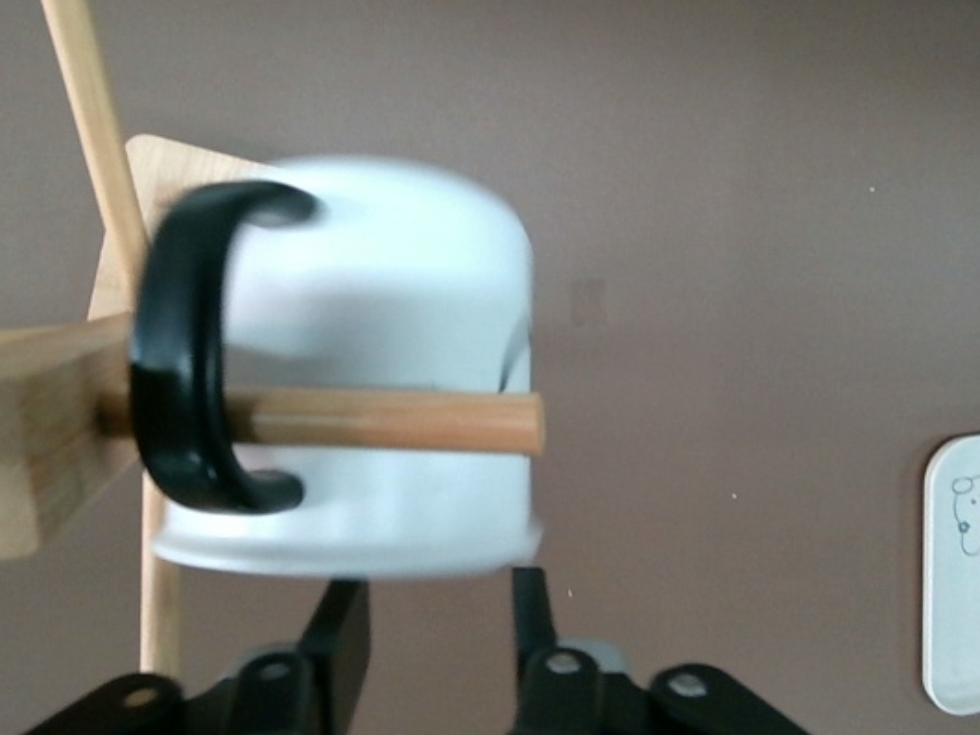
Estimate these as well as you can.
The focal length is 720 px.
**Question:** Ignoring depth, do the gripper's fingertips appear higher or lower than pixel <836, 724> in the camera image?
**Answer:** higher

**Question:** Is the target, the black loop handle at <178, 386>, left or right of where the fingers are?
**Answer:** left

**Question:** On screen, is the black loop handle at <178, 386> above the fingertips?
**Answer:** yes

